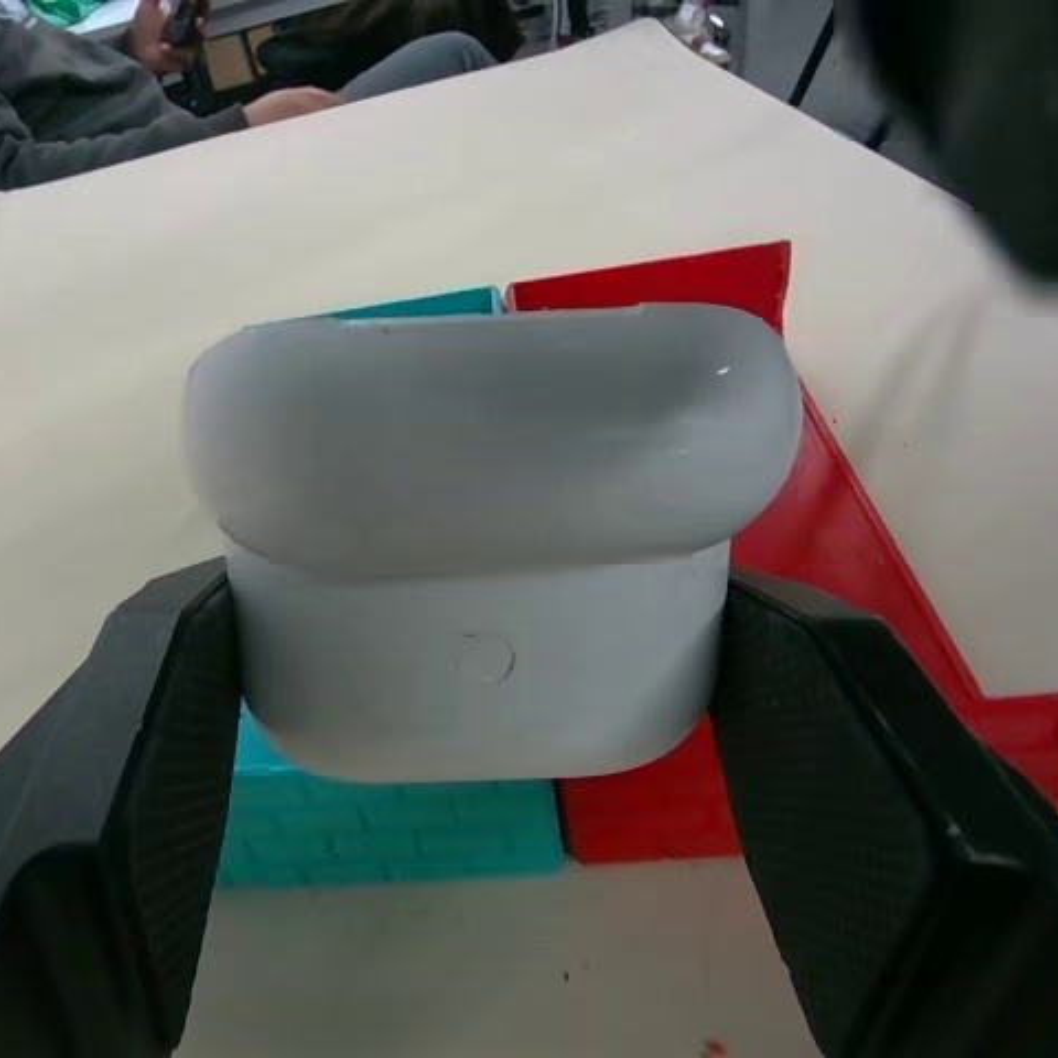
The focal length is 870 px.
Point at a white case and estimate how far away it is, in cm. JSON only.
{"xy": [486, 543], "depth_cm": 7.6}
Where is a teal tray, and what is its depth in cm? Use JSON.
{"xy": [369, 827], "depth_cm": 13.5}
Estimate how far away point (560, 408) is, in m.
0.074
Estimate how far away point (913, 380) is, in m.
0.250
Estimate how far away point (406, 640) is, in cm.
8.3
